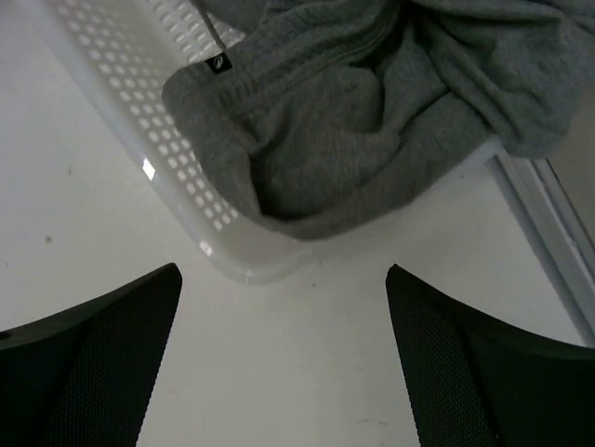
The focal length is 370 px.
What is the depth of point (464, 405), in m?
0.08
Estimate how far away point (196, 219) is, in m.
0.23
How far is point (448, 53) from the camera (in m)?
0.23
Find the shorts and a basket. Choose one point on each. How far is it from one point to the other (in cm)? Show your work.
Shorts: pixel (343, 122), depth ≈ 22.9 cm
Basket: pixel (139, 102), depth ≈ 24.1 cm
Difference in the image plane ≈ 13.5 cm
Depth difference = 24.1 - 22.9 = 1.2 cm
Distance = sqrt(difference in the image plane^2 + depth difference^2) = sqrt(13.5^2 + 1.2^2) = 13.6 cm
